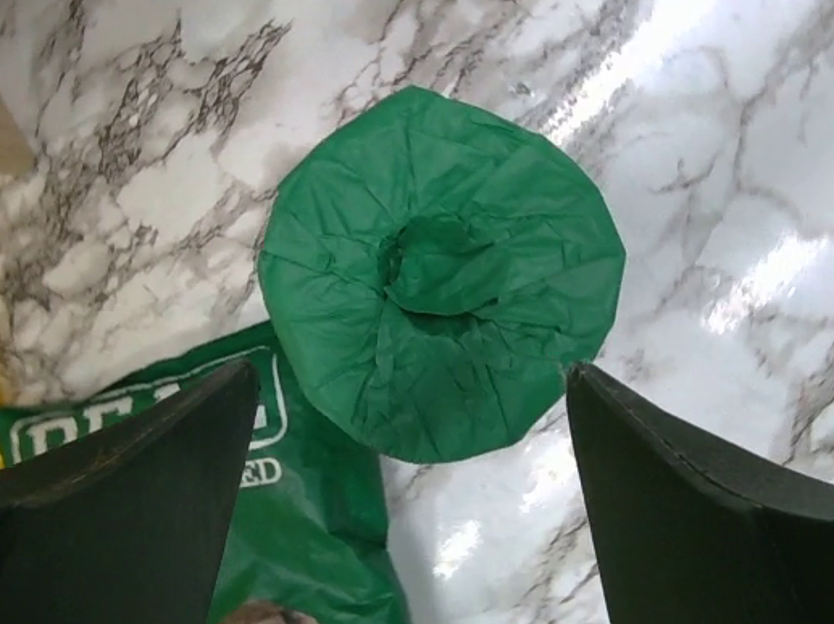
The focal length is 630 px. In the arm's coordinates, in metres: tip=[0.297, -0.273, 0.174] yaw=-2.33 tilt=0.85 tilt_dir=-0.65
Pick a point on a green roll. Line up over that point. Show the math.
Green roll: pixel (444, 255)
Going straight down, the gripper lands at: (433, 352)
Offset right in the image ~ 0.002 m
Offset up in the image ~ 0.030 m
Image right, in the arm's axes = (cos(yaw), sin(yaw)) = (cos(-2.33), sin(-2.33)) = (-0.688, -0.725)
Image up, in the arm's axes = (-sin(yaw), cos(yaw)) = (0.725, -0.688)
Move = offset right * image right + offset up * image up = 0.002 * (-0.688, -0.725) + 0.030 * (0.725, -0.688) = (0.020, -0.022) m
Target = tip + move = (0.297, -0.273) + (0.020, -0.022) = (0.317, -0.295) m
Distance to move = sqrt(0.020**2 + (-0.022)**2) = 0.030 m
Lined up before moving (within 0.02 m)? 0.030 >= 0.02, so no
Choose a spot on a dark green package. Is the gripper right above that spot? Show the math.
Dark green package: pixel (305, 553)
Going straight down, the gripper lands at: (433, 352)
Offset right in the image ~ -0.067 m
Offset up in the image ~ -0.098 m
Image right, in the arm's axes = (cos(yaw), sin(yaw)) = (cos(-2.33), sin(-2.33)) = (-0.688, -0.725)
Image up, in the arm's axes = (-sin(yaw), cos(yaw)) = (0.725, -0.688)
Move = offset right * image right + offset up * image up = -0.067 * (-0.688, -0.725) + (-0.098) * (0.725, -0.688) = (-0.025, 0.116) m
Target = tip + move = (0.297, -0.273) + (-0.025, 0.116) = (0.272, -0.157) m
Distance to move = sqrt((-0.025)**2 + 0.116**2) = 0.119 m
Lined up (within 0.02 m)? 0.119 >= 0.02, so no
